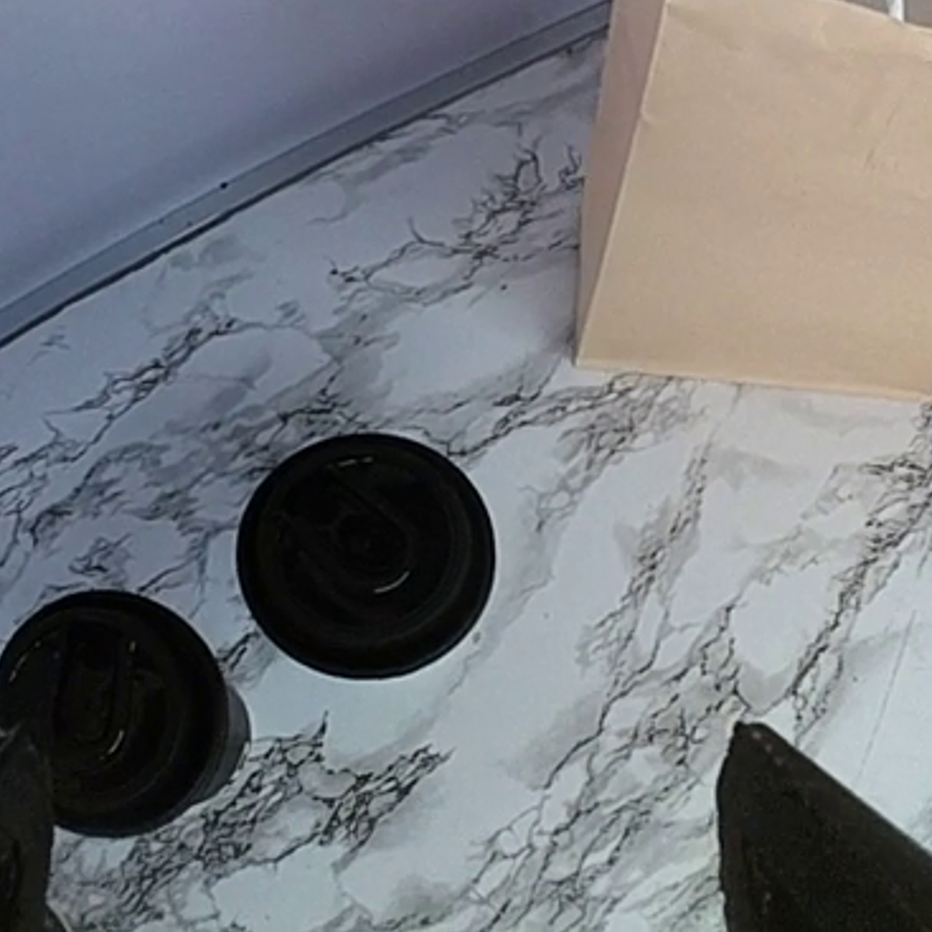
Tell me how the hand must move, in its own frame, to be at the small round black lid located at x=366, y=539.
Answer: Left: 0.4 centimetres, then down: 9.0 centimetres, then forward: 16.6 centimetres.
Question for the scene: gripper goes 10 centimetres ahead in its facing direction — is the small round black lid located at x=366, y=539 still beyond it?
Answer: Yes.
